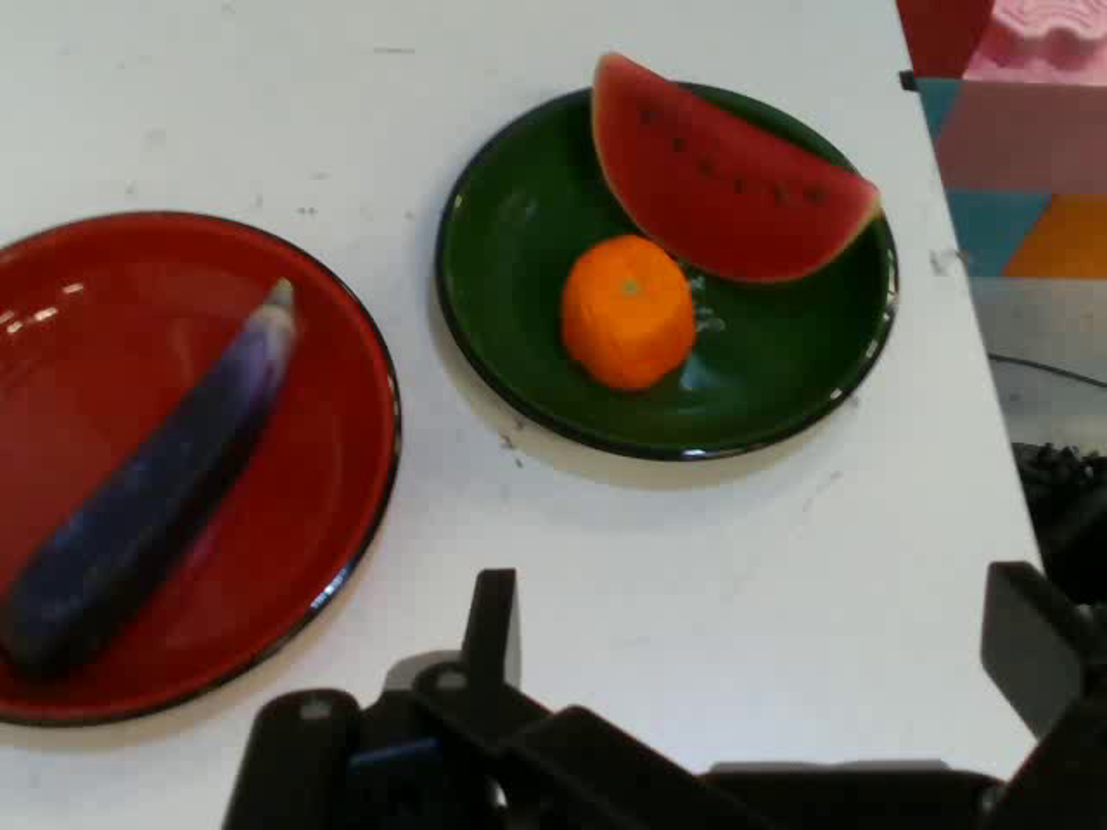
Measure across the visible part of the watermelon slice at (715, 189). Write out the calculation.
Physical size ≈ 13.4 cm
Endpoints: (593, 128), (842, 253)
Size in the image = sqrt((842 - 593)^2 + (253 - 128)^2) = 279 px
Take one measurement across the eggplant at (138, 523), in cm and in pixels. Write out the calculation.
Physical size ≈ 16.9 cm
Endpoints: (11, 663), (290, 358)
Size in the image = sqrt((290 - 11)^2 + (663 - 358)^2) = 413 px
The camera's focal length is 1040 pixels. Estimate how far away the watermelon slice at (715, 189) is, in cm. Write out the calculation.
Depth = focal length * physical size / size in the image = 1040 * 13.4 / 279 = 49.9 cm
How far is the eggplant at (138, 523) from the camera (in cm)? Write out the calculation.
Depth = focal length * physical size / size in the image = 1040 * 16.9 / 413 = 42.6 cm
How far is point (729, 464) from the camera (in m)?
0.49
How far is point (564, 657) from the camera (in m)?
0.44
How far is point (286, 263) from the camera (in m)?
0.50
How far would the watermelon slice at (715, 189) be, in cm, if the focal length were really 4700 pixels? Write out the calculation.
Depth = focal length * physical size / size in the image = 4700 * 13.4 / 279 = 225.7 cm
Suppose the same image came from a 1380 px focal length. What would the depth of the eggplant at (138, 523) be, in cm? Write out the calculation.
Depth = focal length * physical size / size in the image = 1380 * 16.9 / 413 = 56.5 cm
